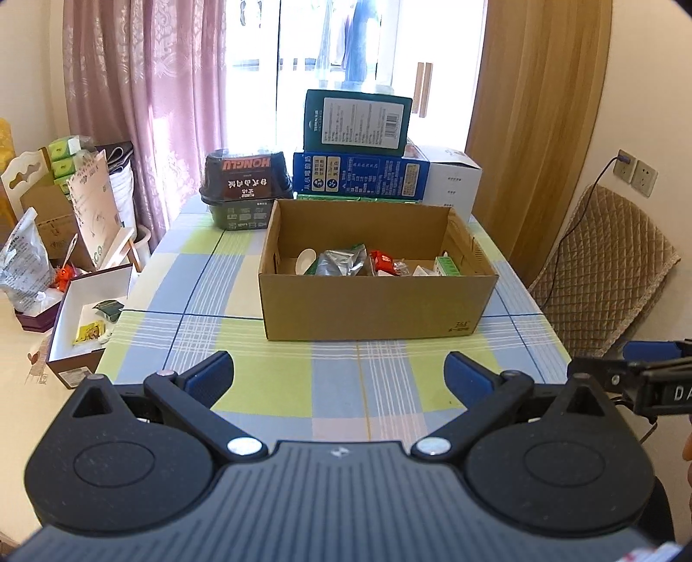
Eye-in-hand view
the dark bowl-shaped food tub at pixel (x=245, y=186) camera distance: 58.3 centimeters.
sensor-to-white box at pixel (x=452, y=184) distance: 62.8 centimeters.
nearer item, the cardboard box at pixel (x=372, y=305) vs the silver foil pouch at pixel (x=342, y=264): The cardboard box.
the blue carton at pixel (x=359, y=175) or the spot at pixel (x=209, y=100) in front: The blue carton at pixel (x=359, y=175).
